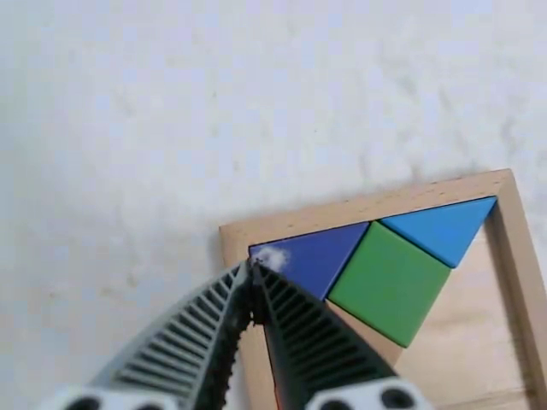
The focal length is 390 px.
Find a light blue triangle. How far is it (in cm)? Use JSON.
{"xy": [439, 227], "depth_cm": 15.4}
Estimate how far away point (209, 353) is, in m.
0.088
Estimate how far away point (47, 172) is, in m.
0.157
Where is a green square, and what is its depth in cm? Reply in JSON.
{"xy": [390, 282], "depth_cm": 14.8}
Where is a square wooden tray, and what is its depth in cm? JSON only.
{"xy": [359, 210], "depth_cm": 15.6}
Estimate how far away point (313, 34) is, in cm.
17.0
